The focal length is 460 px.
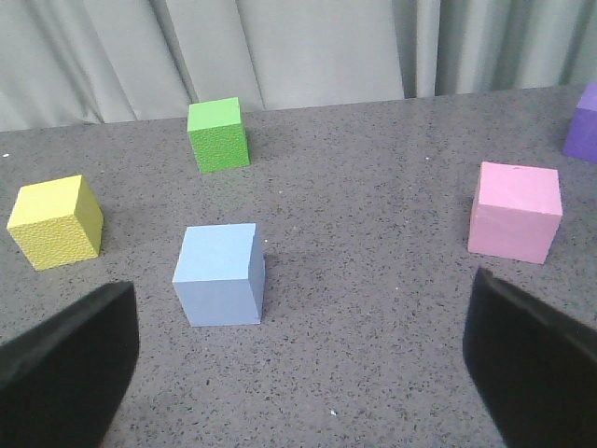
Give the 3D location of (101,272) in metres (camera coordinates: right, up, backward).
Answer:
(-0.193, -0.067, -0.448)

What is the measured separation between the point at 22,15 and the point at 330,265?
0.496 metres

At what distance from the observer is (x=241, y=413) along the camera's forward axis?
330 millimetres

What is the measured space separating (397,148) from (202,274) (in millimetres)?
303

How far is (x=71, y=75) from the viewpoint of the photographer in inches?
25.07

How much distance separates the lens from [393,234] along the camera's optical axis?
0.447 metres

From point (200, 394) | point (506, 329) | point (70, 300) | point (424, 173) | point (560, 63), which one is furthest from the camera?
point (560, 63)

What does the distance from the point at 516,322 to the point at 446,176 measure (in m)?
0.442

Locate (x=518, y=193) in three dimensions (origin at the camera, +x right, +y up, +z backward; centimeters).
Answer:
(18.3, 0.8, -38.6)

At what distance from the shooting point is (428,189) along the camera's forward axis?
490 mm

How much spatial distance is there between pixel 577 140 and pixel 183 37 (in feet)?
1.538

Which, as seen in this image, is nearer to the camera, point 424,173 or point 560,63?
point 424,173

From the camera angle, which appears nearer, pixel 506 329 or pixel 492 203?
pixel 506 329

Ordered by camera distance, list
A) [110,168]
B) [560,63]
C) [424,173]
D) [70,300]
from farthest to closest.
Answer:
[560,63] → [110,168] → [424,173] → [70,300]

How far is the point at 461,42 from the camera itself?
61.4 centimetres

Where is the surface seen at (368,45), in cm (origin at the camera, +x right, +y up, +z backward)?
(9.0, 20.4, -59.4)

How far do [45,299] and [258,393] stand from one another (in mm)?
231

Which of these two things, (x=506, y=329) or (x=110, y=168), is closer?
(x=506, y=329)

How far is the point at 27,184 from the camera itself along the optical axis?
572 millimetres

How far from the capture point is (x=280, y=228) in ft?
1.542

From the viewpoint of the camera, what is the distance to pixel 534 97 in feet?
1.990

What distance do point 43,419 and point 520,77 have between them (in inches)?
27.57

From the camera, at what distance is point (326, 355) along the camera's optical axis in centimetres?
35.8
